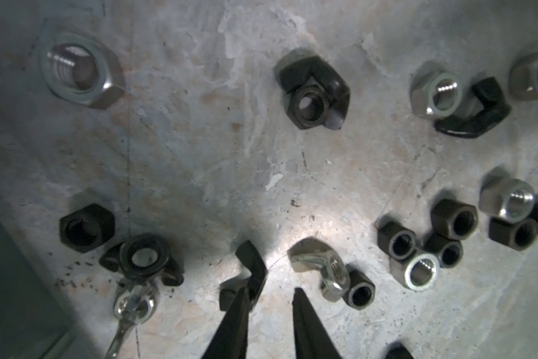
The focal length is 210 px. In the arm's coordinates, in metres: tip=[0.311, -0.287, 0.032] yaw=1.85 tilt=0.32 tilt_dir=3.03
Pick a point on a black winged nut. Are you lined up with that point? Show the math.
Black winged nut: pixel (250, 267)
Going straight down, the gripper lands at: (265, 276)
Gap right in the image ~ -0.007 m
Gap up in the image ~ 0.003 m
Image right, in the arm's axes = (cos(yaw), sin(yaw)) = (cos(1.85), sin(1.85)) = (-0.276, 0.961)
Image up, in the arm's axes = (-sin(yaw), cos(yaw)) = (-0.961, -0.276)
Move = gap right * image right + gap up * image up = -0.007 * (-0.276, 0.961) + 0.003 * (-0.961, -0.276) = (-0.001, -0.008) m
Goal = tip + move = (0.311, -0.287) + (-0.001, -0.008) = (0.310, -0.295) m
Distance to move = sqrt((-0.001)**2 + (-0.008)**2) = 0.008 m
Lined up (within 0.02 m)? 0.008 < 0.02, so yes
